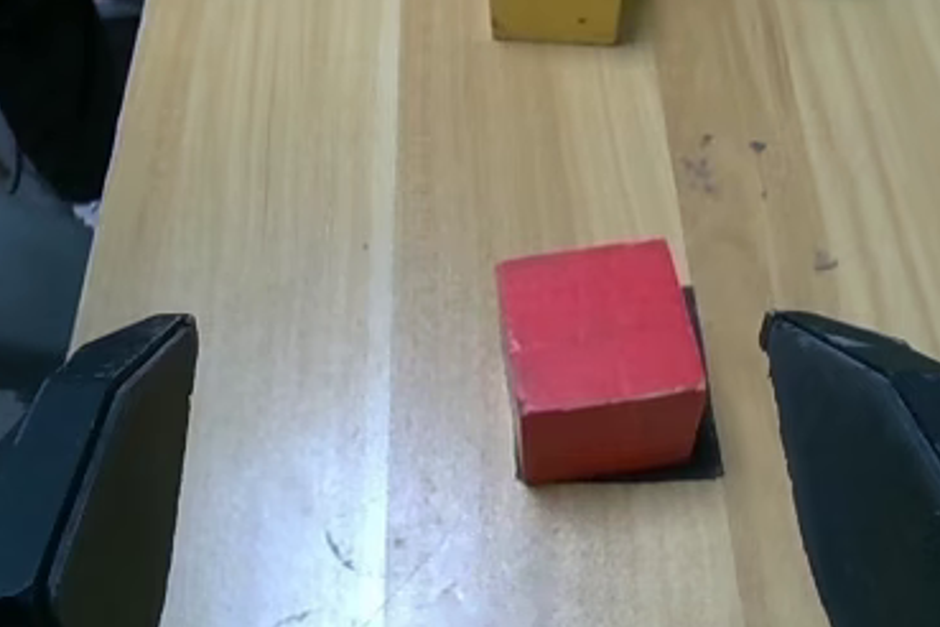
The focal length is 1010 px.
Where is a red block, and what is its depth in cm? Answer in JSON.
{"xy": [607, 375], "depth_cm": 21.2}
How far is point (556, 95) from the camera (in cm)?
30.7
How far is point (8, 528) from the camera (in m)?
0.084
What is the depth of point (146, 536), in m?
0.104
